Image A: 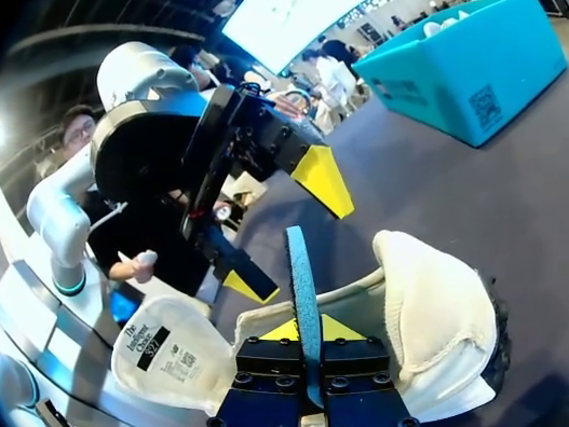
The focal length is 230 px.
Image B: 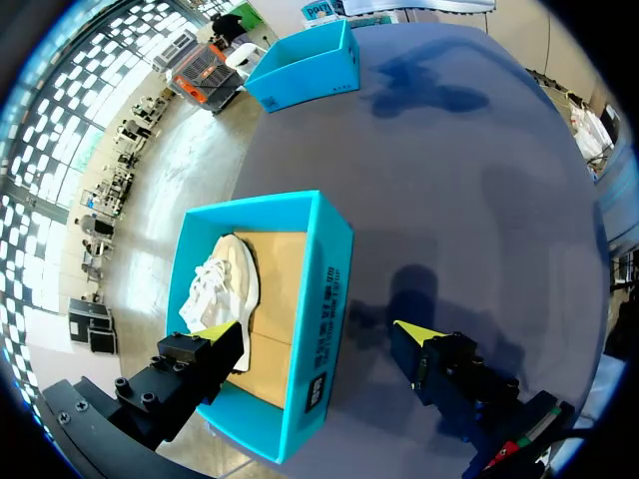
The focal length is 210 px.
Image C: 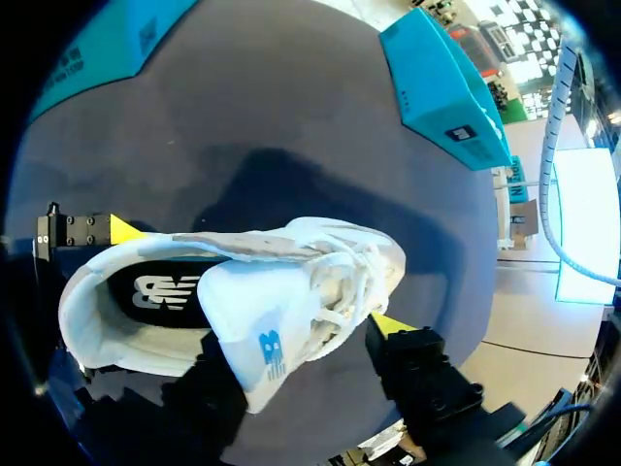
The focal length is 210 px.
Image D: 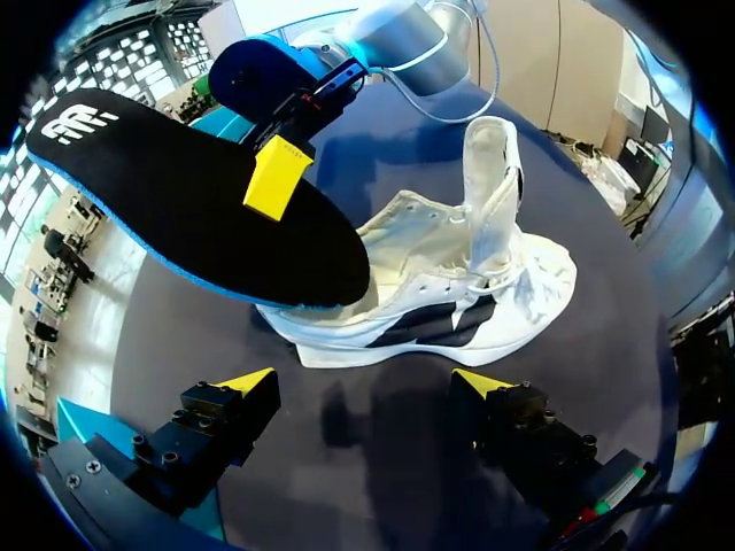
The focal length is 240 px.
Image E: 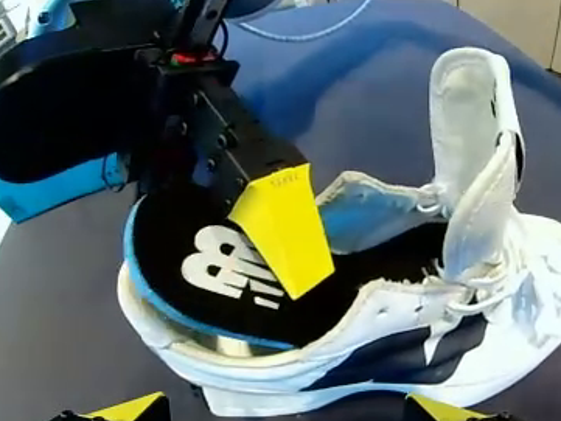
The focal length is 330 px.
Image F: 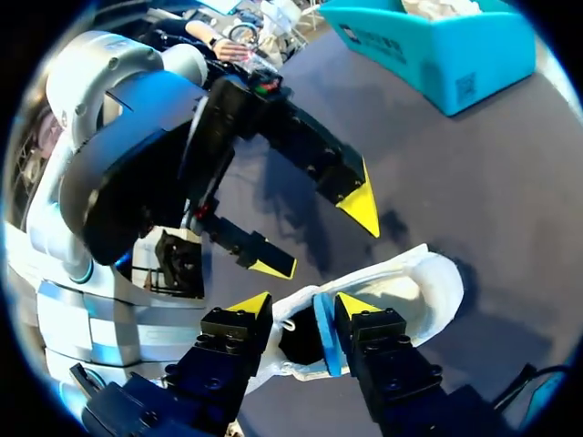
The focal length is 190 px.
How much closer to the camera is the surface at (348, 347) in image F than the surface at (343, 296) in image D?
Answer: 5.1 centimeters
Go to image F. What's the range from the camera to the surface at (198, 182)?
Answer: 9.9 centimeters
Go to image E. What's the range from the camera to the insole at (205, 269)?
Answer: 12.0 centimeters
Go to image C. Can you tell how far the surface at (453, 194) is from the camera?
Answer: 38.4 centimeters
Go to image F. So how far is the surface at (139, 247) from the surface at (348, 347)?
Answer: 315.4 centimeters
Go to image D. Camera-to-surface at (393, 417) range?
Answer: 18.6 centimeters
